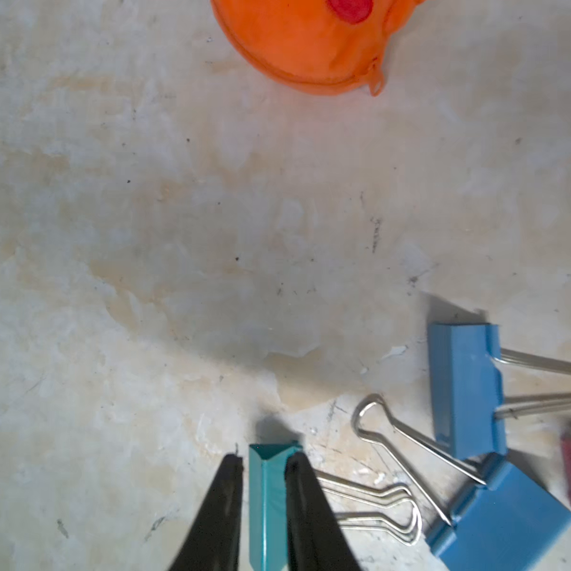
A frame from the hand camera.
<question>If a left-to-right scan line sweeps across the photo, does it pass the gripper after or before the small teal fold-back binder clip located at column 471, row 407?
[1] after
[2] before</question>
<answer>[2]</answer>
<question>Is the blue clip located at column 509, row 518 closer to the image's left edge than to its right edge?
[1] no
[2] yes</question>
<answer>[1]</answer>
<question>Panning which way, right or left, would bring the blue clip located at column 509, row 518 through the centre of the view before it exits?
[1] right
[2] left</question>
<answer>[1]</answer>
